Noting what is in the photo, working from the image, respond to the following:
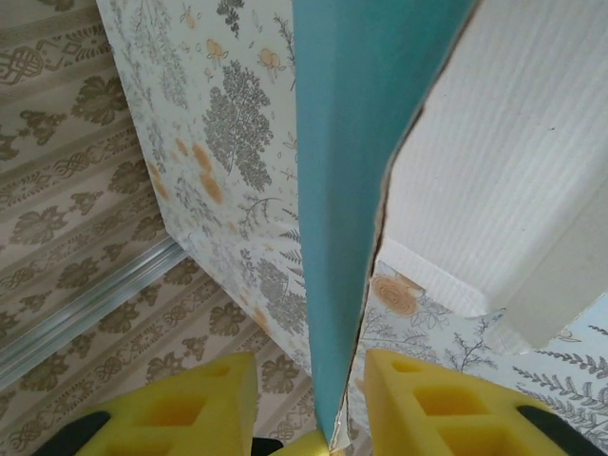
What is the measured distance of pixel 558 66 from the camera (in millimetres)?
131

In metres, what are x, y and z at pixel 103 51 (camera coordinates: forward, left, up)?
(0.403, 0.224, 0.193)

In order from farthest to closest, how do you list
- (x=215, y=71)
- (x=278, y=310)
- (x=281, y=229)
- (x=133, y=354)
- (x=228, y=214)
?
(x=133, y=354), (x=278, y=310), (x=228, y=214), (x=281, y=229), (x=215, y=71)

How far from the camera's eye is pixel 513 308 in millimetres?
212

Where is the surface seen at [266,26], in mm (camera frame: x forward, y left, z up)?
(217, 24, 119)

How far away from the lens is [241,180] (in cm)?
35.6

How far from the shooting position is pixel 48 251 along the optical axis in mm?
532

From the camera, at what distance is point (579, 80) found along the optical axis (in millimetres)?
129

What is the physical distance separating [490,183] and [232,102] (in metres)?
0.20

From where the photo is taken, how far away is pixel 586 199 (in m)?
0.15

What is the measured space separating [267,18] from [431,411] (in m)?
0.22

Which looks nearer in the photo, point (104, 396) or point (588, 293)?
point (588, 293)

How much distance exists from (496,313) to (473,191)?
0.280 feet

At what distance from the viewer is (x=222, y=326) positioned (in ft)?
2.27

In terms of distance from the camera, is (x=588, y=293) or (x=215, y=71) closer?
(x=588, y=293)

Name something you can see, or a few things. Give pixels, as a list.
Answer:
- box [342,143]

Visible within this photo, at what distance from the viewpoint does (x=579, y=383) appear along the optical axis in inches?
8.28

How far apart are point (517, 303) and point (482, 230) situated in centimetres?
5.0
